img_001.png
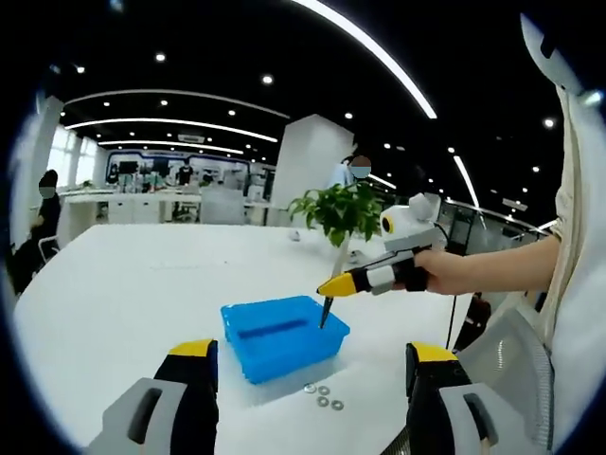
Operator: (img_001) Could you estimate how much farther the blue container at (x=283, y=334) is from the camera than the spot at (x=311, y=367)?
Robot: 6.0 centimetres
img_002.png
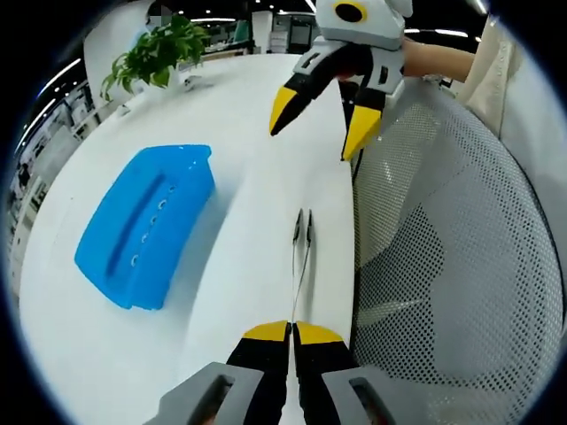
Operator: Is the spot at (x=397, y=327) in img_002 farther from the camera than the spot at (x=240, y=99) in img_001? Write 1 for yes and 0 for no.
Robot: 0
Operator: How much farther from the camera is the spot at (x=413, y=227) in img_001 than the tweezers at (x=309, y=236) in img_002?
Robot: 6.5 centimetres
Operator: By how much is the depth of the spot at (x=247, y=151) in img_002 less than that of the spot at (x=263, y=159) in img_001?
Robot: 471.1 centimetres
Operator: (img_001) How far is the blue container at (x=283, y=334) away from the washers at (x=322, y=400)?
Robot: 14.2 centimetres
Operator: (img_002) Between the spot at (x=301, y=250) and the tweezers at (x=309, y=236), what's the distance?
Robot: 1.6 centimetres
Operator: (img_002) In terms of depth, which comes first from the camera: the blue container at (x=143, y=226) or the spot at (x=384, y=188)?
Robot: The blue container at (x=143, y=226)
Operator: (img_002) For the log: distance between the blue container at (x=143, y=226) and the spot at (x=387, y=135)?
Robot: 34.6 centimetres
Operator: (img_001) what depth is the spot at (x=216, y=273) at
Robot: 48.6 centimetres
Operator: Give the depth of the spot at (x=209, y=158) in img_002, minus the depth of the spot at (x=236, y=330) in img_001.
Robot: -5.1 centimetres
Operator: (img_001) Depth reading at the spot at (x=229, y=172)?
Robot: 465.2 centimetres
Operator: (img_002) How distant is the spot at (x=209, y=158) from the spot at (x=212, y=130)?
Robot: 8.8 centimetres
